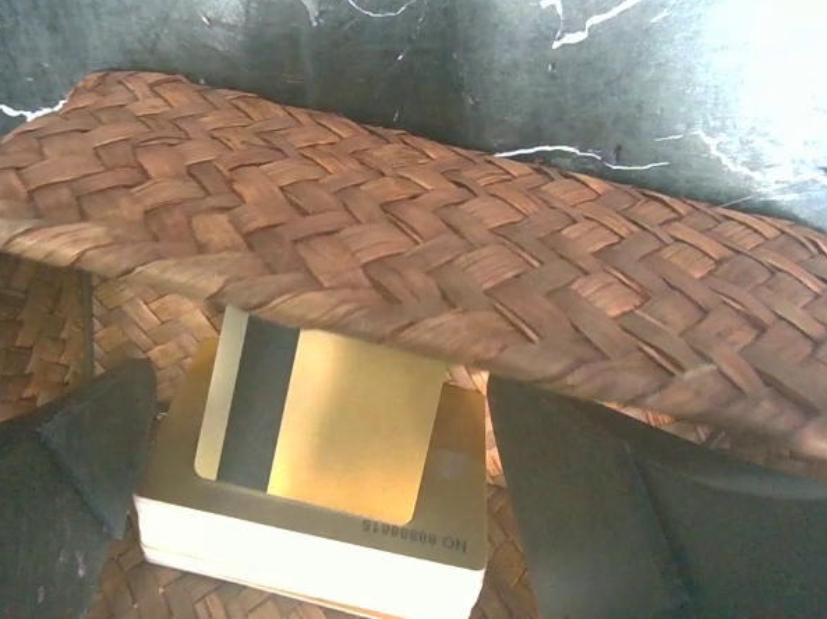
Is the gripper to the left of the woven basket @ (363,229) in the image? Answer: yes
